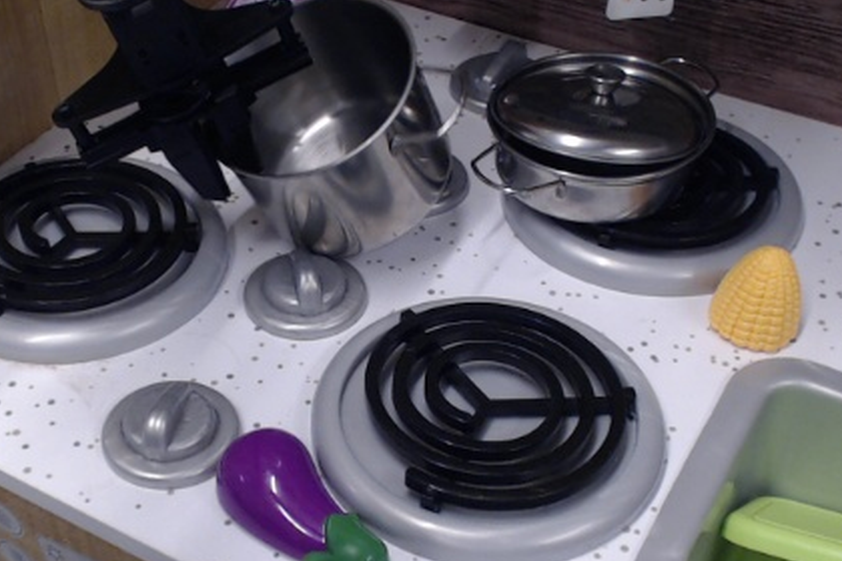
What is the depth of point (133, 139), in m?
0.488
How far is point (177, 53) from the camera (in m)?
0.459
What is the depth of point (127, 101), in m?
0.469
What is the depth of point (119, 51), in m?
0.486
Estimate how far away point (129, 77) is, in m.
0.475
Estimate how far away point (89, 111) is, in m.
0.470
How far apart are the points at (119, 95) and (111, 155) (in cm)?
2.9
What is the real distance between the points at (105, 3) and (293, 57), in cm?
8.5
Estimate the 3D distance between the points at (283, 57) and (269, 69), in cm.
0.7
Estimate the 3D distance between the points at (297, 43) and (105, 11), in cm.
8.4
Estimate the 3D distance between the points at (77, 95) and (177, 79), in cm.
4.3
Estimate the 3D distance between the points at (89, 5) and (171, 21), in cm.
3.1
